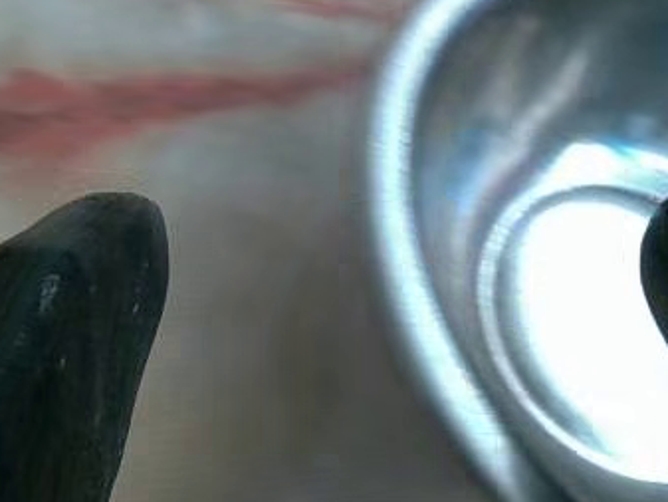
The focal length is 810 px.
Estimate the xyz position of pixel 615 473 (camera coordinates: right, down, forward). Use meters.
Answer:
(0.048, 0.037, 0.138)

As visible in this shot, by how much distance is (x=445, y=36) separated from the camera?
0.411ft

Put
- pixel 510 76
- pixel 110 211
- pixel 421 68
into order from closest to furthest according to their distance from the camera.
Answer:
1. pixel 110 211
2. pixel 421 68
3. pixel 510 76

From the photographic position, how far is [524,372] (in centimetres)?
14.3

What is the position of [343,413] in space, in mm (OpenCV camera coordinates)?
(2, 26, 134)

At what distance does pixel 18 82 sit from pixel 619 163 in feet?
0.394

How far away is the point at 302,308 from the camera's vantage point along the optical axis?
141 millimetres

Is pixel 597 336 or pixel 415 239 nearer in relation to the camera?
pixel 415 239

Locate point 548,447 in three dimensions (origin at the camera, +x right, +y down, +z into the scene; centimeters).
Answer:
(3.6, 3.2, 13.6)

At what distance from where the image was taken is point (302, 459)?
0.130 metres

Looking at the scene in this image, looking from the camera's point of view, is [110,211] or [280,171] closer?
[110,211]

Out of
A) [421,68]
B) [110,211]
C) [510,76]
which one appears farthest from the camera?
[510,76]

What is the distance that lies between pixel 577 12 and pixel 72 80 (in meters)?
0.097

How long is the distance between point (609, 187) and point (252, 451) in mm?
87

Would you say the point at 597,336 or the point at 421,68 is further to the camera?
the point at 597,336

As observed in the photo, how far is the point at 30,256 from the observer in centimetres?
7.4

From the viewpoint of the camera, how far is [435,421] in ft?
0.317

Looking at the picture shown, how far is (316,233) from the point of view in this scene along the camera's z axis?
0.148 meters

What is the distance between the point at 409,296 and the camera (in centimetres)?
10.1

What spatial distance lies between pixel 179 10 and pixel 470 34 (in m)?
0.068

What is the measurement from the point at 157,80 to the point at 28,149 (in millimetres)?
29

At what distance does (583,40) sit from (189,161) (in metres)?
0.078

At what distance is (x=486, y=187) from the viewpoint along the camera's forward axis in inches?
6.10
